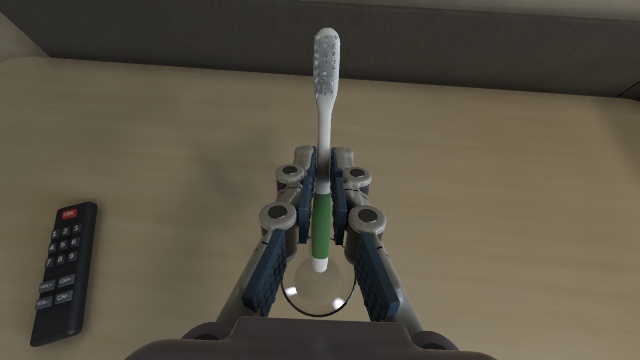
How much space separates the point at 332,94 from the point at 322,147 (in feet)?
0.12

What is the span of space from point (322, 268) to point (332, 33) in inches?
7.01

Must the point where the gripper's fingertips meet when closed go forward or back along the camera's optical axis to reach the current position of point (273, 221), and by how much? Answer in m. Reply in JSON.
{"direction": "back", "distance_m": 0.049}

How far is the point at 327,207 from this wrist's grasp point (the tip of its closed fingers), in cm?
3.5

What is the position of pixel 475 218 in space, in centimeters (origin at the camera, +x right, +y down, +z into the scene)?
(22.1, 5.5, 33.7)

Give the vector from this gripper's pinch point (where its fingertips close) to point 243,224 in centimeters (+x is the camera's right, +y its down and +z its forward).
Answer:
(-10.8, 6.4, 19.0)

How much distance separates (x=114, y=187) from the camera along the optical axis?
13.94 inches

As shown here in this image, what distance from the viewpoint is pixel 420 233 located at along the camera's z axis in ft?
1.07

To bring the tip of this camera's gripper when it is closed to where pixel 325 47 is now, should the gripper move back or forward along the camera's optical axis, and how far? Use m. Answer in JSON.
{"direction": "back", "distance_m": 0.027}

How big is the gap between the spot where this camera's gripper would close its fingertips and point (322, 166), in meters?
0.01

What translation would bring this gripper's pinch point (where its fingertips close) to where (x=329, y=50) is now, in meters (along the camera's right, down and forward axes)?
(0.003, -0.060, -0.027)

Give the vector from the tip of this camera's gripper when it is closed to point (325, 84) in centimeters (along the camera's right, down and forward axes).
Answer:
(0.1, -4.5, -2.2)

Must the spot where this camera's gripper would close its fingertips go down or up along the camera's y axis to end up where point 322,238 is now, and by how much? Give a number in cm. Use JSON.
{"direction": "down", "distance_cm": 4.7}

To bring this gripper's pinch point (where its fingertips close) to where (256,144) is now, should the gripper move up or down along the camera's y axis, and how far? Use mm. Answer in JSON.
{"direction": "up", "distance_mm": 57}

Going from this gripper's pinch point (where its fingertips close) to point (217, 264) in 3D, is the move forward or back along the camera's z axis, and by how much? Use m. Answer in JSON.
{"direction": "forward", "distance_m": 0.166}

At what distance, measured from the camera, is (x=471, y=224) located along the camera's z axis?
333 millimetres

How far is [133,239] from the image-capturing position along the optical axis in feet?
1.05

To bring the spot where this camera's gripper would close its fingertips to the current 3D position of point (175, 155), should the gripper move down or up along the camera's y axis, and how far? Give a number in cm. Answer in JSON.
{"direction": "up", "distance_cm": 3.7}

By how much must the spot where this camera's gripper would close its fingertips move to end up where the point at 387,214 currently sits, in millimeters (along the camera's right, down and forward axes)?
(94, 51, 199)
